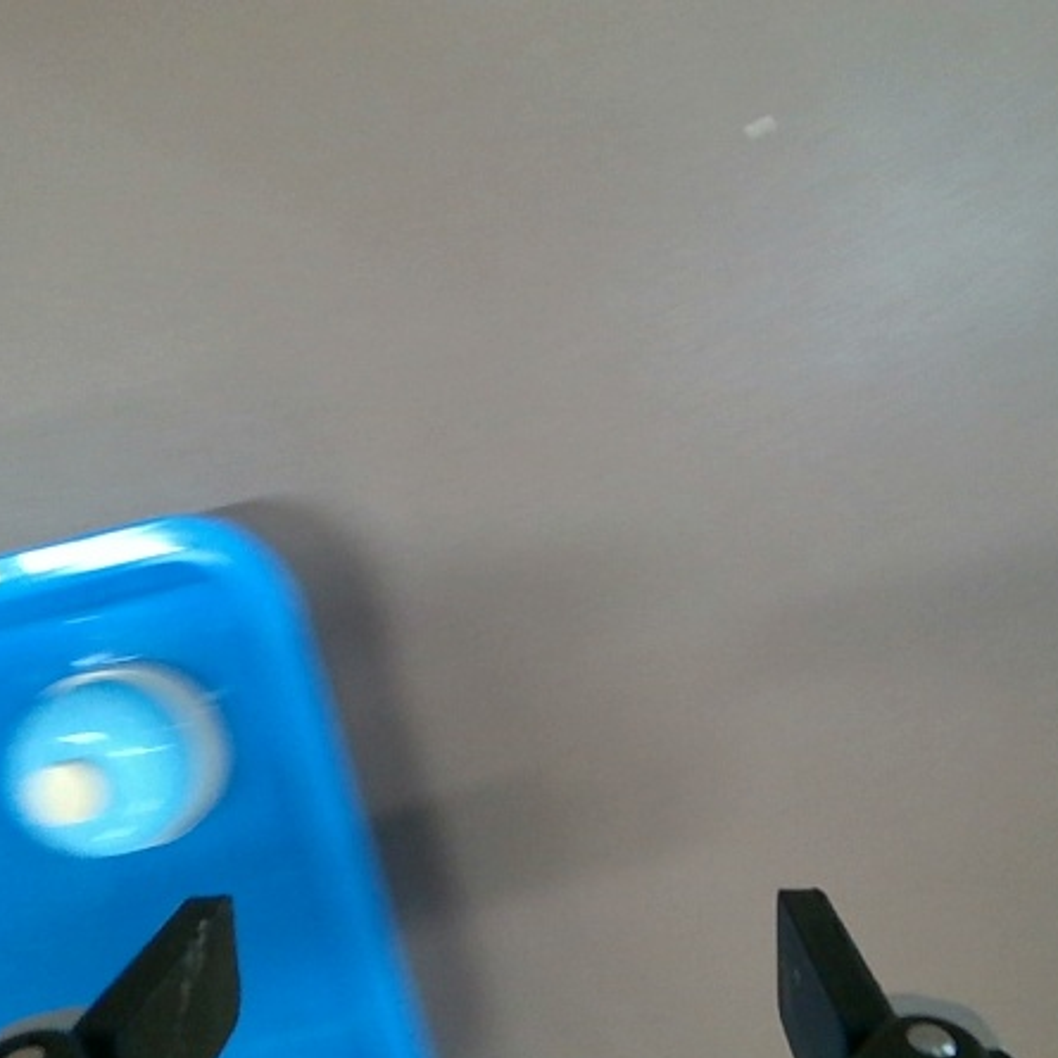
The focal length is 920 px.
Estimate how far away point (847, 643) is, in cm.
31.0
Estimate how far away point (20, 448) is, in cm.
31.1
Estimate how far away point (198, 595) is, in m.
0.311
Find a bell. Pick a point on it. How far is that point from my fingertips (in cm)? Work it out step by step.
Where the fingertips would meet: at (506, 909), depth ≈ 16.4 cm
Bell: at (112, 761), depth ≈ 28.5 cm
Forward = object depth - fingertip depth = 28.5 - 16.4 = 12.1 cm
Right of the fingertips ≈ -13.0 cm
Down from the fingertips ≈ -0.1 cm
Straight-line distance = √(forward² + right² + down²) = √(12.1² + (-13.0)² + (-0.1)²) = 17.8 cm
